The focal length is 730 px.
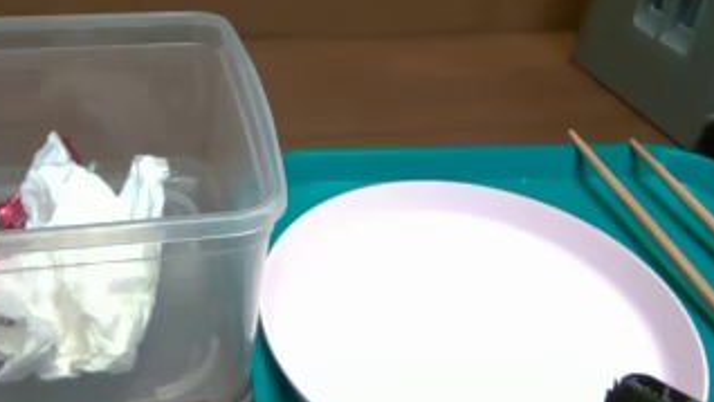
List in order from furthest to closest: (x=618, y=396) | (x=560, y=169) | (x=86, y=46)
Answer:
(x=560, y=169) > (x=86, y=46) > (x=618, y=396)

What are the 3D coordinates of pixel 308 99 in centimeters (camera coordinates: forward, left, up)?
(52.1, 3.6, 7.3)

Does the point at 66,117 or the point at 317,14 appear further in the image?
the point at 317,14

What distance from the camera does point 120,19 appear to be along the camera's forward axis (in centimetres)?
35.3

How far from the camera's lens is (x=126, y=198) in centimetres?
34.2

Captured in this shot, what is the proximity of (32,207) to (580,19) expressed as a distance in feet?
1.716

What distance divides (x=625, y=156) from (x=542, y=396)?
204 millimetres

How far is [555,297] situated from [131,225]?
219mm

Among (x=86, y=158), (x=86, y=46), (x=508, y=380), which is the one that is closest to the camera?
(x=508, y=380)

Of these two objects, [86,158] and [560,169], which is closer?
[86,158]

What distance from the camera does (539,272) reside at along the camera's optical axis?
14.84 inches

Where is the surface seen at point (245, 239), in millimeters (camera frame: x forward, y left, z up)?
(233, 36, -12)

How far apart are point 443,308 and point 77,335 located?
0.166 meters

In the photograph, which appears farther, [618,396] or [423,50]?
[423,50]

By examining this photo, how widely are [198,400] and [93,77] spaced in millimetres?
178

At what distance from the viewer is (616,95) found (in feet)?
1.889

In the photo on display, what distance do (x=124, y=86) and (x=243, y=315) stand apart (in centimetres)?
16.5

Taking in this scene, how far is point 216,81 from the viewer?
34.4 centimetres

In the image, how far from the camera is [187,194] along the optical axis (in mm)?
386

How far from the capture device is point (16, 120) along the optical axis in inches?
14.33

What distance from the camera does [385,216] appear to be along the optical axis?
0.387 m

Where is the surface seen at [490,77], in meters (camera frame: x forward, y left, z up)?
(0.582, -0.102, 0.097)

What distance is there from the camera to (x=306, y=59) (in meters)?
0.579
